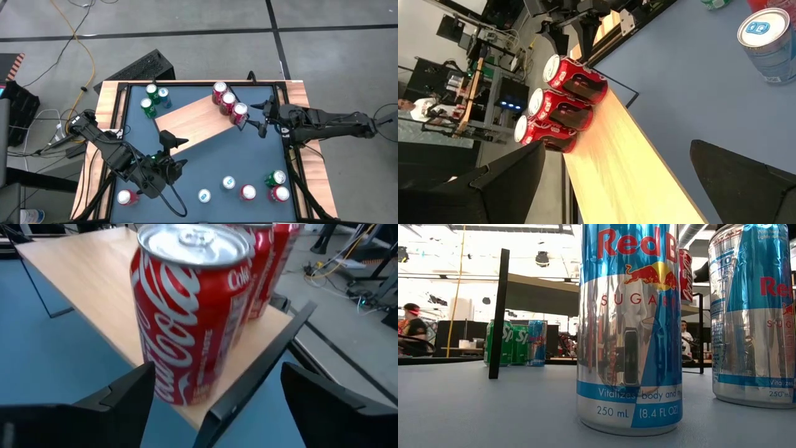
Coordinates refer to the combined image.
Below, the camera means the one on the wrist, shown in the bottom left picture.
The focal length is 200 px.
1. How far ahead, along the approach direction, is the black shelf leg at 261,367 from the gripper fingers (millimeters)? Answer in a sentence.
Counting only the direction the gripper points, the black shelf leg at 261,367 is ahead of the jaw tips by 51 mm.
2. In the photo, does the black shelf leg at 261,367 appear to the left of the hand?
no
